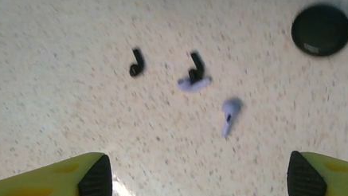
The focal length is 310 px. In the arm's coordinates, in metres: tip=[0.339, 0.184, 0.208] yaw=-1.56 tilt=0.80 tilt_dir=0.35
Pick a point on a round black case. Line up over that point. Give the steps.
Round black case: pixel (321, 29)
Going straight down, the gripper lands at: (272, 151)
Offset right in the picture ≈ 0.051 m
Offset up in the picture ≈ 0.101 m
Picture right, in the arm's axes = (cos(yaw), sin(yaw)) = (cos(-1.56), sin(-1.56)) = (0.011, -1.000)
Picture up, in the arm's axes = (-sin(yaw), cos(yaw)) = (1.000, 0.011)
Move = offset right · picture right + offset up · picture up = 0.051 · (0.011, -1.000) + 0.101 · (1.000, 0.011) = (0.102, -0.050) m
Target = tip + move = (0.339, 0.184) + (0.102, -0.050) = (0.441, 0.134) m
Length of the move = √(0.102² + (-0.050)²) = 0.114 m
Lined up before the move (within 0.02 m)? 0.114 ≥ 0.02, so no
